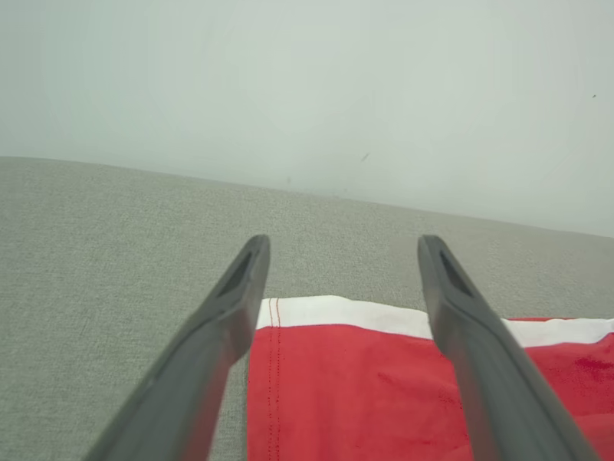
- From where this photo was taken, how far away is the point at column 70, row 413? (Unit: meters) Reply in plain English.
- The camera is separated from the point at column 70, row 413 by 0.203 m.
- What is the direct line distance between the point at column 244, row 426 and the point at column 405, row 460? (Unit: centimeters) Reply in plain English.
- The straight-line distance between the point at column 244, row 426 and the point at column 405, row 460 is 8.8 cm.
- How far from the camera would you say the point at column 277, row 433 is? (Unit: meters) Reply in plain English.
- The range from the camera to the point at column 277, row 433 is 0.204 m.
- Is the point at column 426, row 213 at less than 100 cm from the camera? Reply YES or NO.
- YES
